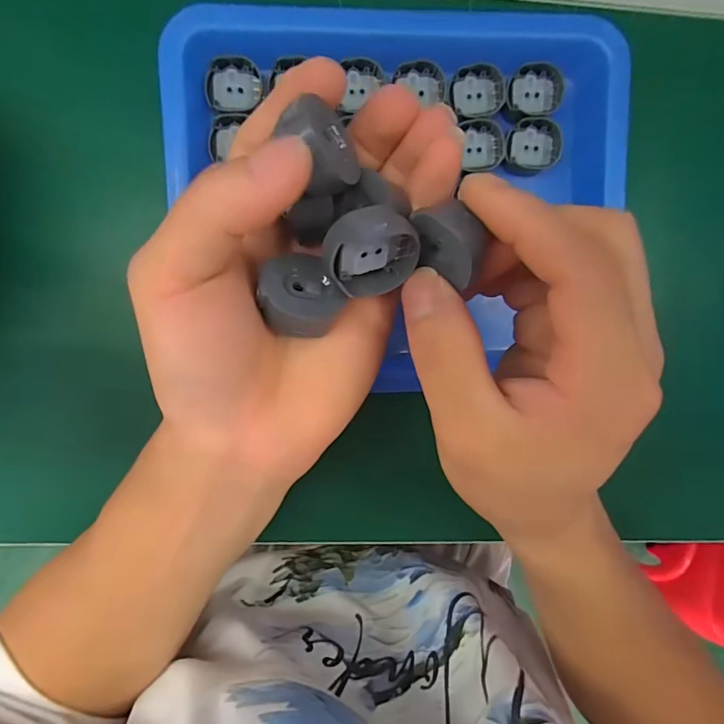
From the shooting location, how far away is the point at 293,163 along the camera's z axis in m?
0.123

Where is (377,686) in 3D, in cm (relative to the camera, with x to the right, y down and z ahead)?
(0.8, 16.7, 23.7)

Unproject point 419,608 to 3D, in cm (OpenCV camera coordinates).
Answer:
(3.4, 14.4, 26.8)

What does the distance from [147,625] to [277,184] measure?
0.188 metres

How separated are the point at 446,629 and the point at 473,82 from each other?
0.945 ft

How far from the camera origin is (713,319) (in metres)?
0.387

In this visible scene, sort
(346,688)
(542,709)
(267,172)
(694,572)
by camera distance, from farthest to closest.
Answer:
(694,572), (346,688), (542,709), (267,172)

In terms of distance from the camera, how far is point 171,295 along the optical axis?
0.130 metres

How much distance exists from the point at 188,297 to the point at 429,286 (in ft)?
0.242

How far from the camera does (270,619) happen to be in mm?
267

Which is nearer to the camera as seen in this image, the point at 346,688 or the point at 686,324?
the point at 346,688

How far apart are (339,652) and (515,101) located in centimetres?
30.6

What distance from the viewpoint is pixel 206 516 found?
0.561ft

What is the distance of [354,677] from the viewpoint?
9.39 inches

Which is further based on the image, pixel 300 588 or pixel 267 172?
pixel 300 588

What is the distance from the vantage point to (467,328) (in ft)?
0.475

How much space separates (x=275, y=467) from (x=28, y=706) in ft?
0.561

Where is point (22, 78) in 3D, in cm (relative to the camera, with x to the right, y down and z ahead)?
(-19.9, -16.6, 26.8)

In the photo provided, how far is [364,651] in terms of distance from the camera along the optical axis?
25.5 cm

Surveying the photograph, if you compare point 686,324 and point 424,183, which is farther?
point 686,324

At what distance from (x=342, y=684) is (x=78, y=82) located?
0.380 metres

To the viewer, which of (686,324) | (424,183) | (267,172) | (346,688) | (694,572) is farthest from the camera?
(694,572)

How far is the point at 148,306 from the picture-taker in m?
0.133
